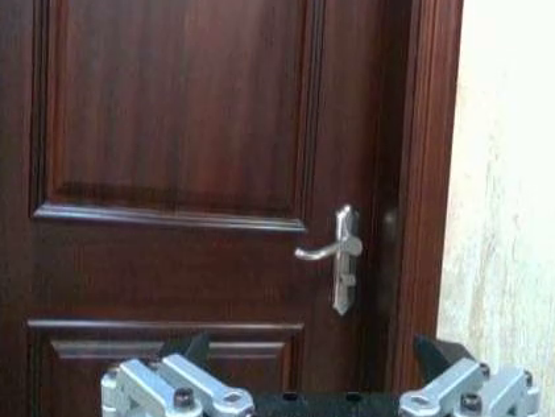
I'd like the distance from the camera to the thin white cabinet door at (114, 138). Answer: Not in the image.
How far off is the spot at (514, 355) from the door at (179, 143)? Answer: 66.7 cm.
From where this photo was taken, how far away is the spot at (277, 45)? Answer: 77.5 cm.
